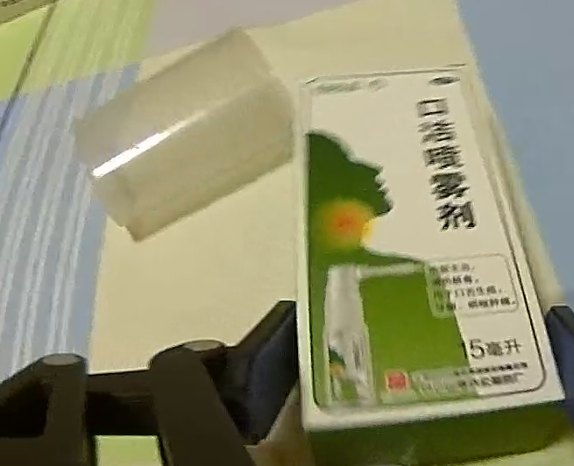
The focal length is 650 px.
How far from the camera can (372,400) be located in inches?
5.02

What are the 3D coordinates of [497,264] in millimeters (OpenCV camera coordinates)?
(47, 7, 142)

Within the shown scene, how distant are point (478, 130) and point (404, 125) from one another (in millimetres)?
20

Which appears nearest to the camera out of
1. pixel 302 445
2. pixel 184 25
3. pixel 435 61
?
pixel 302 445

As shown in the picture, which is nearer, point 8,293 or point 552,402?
point 552,402

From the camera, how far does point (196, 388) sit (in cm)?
9.5

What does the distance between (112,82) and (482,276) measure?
0.20 metres

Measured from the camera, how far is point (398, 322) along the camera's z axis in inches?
5.40

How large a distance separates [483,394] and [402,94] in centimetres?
9.2

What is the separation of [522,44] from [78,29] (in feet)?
0.74

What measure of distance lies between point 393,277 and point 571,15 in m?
0.16

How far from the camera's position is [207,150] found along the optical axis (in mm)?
217

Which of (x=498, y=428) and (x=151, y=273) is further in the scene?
(x=151, y=273)

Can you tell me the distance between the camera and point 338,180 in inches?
6.47

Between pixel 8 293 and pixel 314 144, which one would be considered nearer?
pixel 314 144

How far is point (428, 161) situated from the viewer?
0.539 feet

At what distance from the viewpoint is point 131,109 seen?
221mm

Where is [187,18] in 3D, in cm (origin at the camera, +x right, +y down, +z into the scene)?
(-5.1, -10.1, 30.1)

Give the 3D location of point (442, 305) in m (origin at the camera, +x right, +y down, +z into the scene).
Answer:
(0.033, 0.016, 0.138)

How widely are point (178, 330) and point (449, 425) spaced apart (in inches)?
3.86

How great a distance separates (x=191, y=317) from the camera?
0.657ft

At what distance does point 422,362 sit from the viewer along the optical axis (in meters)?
0.13

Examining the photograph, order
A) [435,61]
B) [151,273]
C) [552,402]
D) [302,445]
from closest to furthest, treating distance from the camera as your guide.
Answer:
[552,402]
[302,445]
[151,273]
[435,61]
